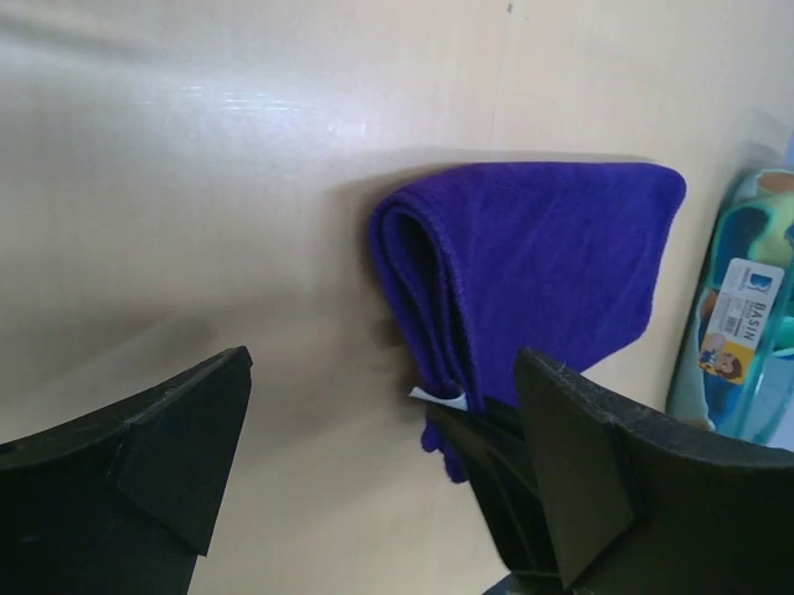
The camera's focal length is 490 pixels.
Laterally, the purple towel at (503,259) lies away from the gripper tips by 61 millimeters to the right.
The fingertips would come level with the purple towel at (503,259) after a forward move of 100 millimeters.
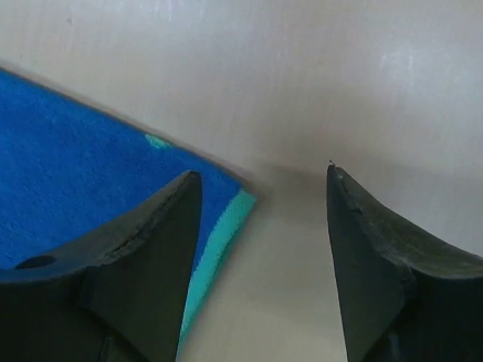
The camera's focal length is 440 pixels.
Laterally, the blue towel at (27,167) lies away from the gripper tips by 112 millimeters to the left.
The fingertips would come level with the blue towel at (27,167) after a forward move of 33 millimeters.
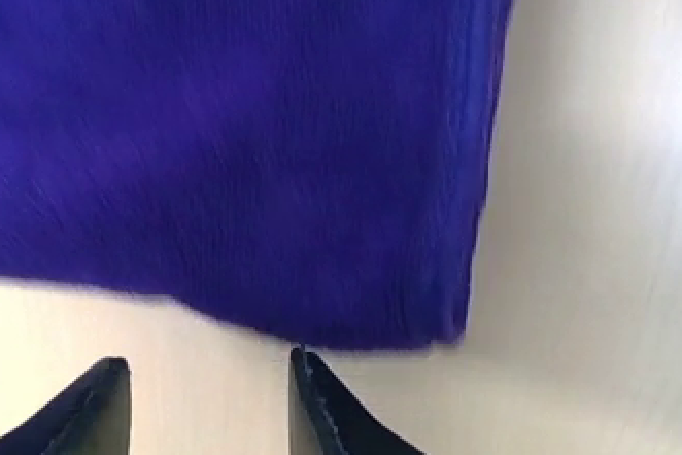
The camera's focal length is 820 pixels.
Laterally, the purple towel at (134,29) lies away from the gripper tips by 13 millimeters to the left.
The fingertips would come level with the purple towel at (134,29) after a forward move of 49 millimeters.
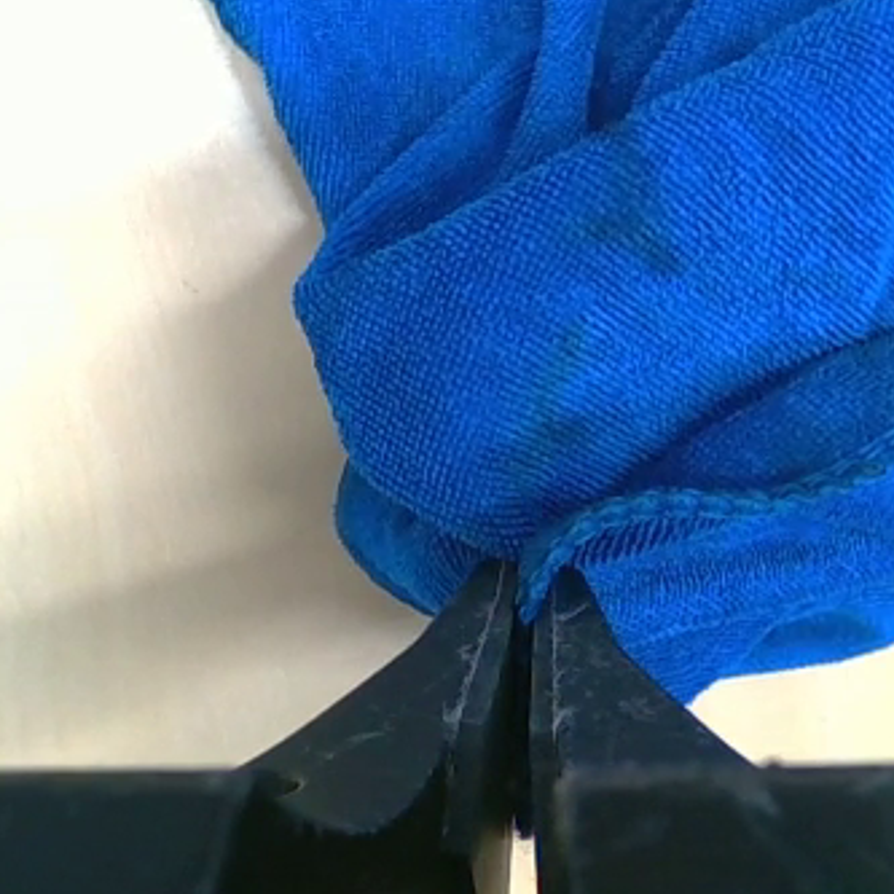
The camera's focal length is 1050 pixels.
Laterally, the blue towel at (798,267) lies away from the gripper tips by 37 millimeters to the right.
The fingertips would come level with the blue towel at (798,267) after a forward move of 29 millimeters.
